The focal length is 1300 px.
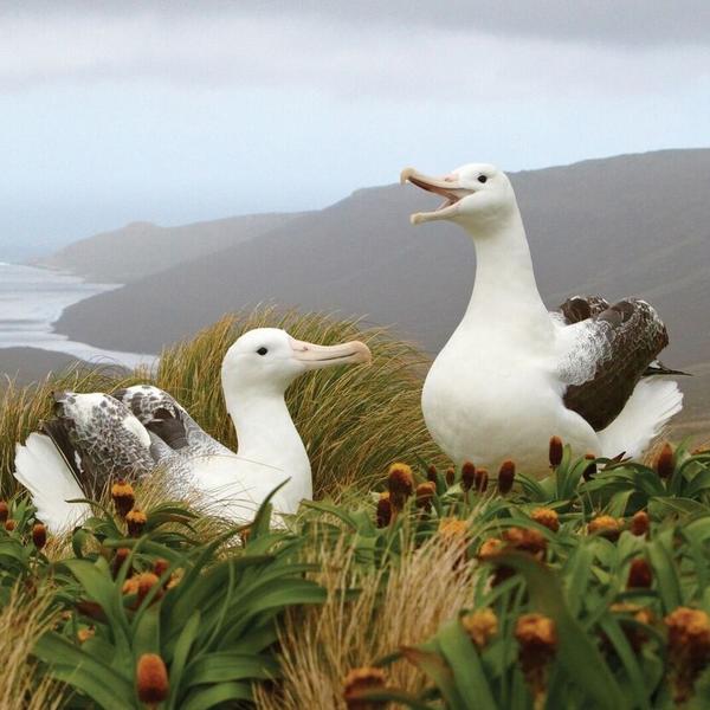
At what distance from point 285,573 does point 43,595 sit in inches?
39.6

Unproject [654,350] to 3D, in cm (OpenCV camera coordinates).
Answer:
(168, -2, 724)

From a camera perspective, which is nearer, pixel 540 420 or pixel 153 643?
pixel 153 643

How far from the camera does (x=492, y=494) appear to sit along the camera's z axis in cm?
479

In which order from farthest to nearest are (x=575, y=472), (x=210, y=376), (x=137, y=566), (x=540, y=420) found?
(x=210, y=376)
(x=540, y=420)
(x=575, y=472)
(x=137, y=566)

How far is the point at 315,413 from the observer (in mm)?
8273

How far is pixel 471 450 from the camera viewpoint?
254 inches

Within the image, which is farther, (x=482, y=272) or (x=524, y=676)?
(x=482, y=272)

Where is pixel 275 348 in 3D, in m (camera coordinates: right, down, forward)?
(-0.41, -0.03, 6.58)

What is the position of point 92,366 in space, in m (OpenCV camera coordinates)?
(-1.93, 0.08, 9.55)

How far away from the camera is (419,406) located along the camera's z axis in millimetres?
8773

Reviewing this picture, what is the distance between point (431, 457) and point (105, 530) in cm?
403

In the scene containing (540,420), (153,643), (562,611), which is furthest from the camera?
(540,420)

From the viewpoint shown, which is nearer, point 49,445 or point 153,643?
point 153,643

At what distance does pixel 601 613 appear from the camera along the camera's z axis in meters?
2.99

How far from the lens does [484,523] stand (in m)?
4.16

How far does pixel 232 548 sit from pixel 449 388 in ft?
7.75

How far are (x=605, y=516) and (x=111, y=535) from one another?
1.77 meters

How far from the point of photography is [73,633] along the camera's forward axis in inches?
143

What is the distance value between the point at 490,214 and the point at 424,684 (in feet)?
12.2

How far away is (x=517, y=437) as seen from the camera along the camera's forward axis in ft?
20.9

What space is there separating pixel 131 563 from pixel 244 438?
8.42 feet

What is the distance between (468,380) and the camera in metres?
6.39
